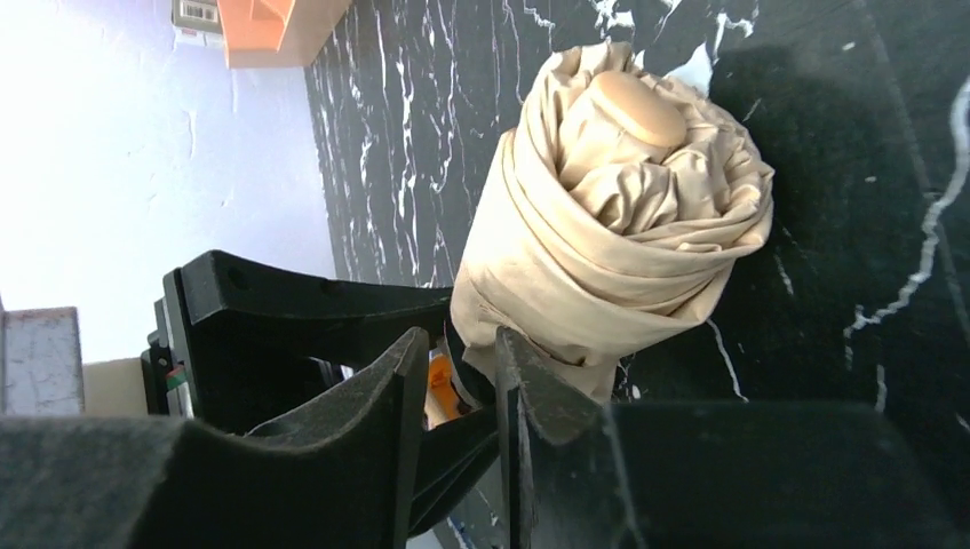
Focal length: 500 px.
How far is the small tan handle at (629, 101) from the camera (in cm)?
11.2
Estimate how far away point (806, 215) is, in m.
0.106
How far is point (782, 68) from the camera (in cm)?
10.4
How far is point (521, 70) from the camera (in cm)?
19.2
